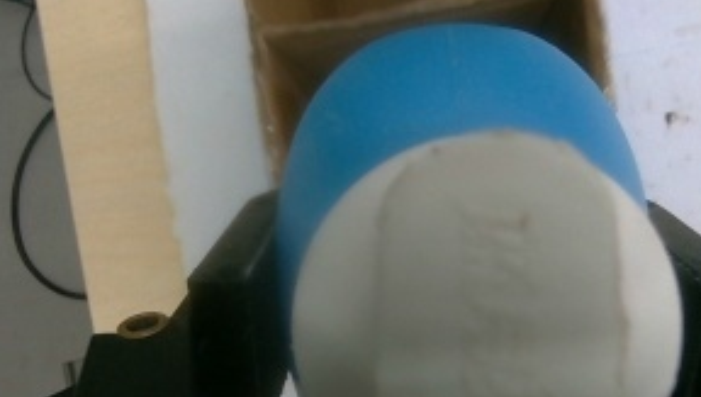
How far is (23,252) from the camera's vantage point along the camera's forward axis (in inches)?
46.03

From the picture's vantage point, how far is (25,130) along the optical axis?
116.7cm

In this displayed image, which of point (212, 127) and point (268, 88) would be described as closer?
point (268, 88)

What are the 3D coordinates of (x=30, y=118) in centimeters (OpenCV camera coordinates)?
(-66.4, -16.7, 116.4)

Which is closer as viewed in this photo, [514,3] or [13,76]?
[514,3]

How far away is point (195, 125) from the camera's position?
0.348 metres

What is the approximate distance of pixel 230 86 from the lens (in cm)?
34.2

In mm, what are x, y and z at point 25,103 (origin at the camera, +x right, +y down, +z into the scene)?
(-675, -198, 1166)

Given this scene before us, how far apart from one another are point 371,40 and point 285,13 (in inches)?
1.71

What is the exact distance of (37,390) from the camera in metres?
1.167

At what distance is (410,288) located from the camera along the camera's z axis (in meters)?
0.060

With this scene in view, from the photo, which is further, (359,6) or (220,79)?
(220,79)

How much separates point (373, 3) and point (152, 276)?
0.229m

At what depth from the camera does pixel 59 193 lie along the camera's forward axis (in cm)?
115.1

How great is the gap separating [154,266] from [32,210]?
37.69 inches

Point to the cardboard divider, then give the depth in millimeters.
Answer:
[417, 8], 151 millimeters

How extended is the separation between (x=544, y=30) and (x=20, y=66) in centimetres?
126.2

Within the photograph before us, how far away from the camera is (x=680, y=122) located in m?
0.285
